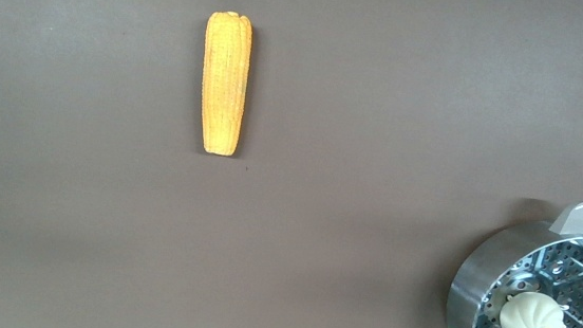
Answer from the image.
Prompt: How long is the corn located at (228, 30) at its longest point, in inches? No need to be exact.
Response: 6 in

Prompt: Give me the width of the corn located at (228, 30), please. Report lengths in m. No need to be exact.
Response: 0.05 m

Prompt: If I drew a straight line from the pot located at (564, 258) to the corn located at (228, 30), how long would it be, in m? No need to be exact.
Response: 0.53 m

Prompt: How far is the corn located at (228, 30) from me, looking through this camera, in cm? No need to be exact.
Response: 43 cm

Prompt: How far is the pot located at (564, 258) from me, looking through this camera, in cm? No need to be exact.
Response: 56 cm

